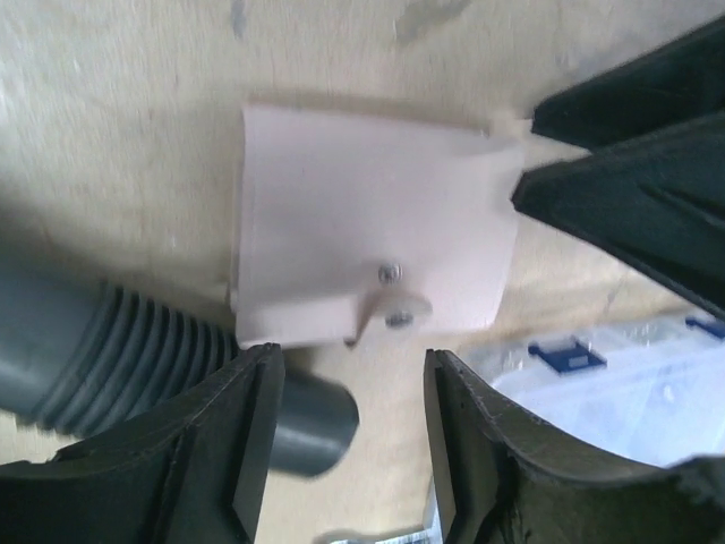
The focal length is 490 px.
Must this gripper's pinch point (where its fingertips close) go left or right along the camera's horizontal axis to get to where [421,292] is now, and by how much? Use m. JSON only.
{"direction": "right", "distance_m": 0.026}

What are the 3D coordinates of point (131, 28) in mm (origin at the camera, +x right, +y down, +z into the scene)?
(-65, -69, 139)

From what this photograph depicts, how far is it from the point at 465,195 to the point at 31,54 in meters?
0.14

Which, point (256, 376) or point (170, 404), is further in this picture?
point (256, 376)

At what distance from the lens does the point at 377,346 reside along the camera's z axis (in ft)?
0.72

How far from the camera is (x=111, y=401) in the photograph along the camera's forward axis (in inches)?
5.26

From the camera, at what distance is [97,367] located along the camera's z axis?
5.09 inches

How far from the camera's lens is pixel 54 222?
0.494 ft

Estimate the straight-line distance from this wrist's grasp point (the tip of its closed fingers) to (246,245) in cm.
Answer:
4.7

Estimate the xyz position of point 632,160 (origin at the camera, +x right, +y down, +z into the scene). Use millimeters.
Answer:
(74, -31, 132)

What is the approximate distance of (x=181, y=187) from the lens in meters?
0.16

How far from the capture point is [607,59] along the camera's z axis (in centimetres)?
20.7

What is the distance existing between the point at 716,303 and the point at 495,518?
11.5 cm

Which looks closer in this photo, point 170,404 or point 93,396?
point 170,404

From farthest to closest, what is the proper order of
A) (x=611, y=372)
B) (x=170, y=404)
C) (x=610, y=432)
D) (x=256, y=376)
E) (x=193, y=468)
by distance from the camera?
1. (x=610, y=432)
2. (x=611, y=372)
3. (x=256, y=376)
4. (x=170, y=404)
5. (x=193, y=468)

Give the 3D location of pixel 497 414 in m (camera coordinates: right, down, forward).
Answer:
(0.025, 0.026, 0.089)

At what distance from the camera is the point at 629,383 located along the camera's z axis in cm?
23.5

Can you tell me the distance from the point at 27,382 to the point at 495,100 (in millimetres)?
181

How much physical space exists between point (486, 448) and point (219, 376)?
2.52 inches

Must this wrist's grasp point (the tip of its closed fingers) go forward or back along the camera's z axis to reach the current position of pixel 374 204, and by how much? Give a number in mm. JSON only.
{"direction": "forward", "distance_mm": 21}

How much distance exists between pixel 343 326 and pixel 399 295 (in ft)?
0.08

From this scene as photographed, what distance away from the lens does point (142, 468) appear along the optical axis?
0.202ft

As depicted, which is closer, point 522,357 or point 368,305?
point 368,305

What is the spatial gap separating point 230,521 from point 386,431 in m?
0.15

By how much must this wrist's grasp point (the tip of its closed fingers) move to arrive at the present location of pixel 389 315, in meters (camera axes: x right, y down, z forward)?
(0.013, -0.010, 0.026)

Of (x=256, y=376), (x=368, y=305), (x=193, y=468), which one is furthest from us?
(x=368, y=305)

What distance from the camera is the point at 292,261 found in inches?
6.36
